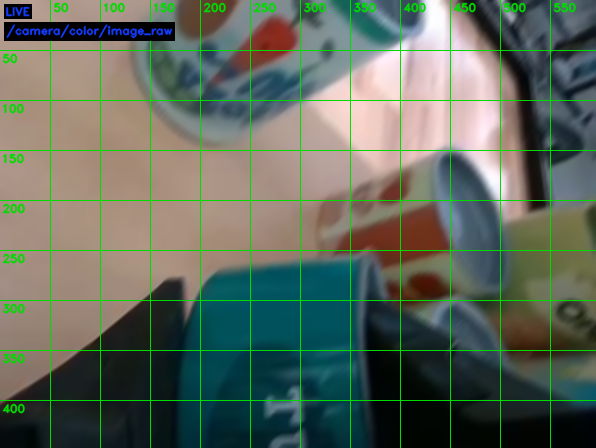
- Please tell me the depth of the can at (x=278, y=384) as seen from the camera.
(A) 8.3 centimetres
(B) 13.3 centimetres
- A
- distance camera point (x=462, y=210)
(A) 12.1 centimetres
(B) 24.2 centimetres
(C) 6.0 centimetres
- B
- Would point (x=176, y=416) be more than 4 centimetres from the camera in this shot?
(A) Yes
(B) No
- A
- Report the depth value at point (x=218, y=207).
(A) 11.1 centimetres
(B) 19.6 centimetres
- B
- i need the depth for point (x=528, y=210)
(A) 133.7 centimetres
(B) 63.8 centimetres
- B
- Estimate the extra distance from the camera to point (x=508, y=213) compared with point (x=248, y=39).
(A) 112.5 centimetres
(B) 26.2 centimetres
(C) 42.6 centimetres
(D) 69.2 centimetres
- C
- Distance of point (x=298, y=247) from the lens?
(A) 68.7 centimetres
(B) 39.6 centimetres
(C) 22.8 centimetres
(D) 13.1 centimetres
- C
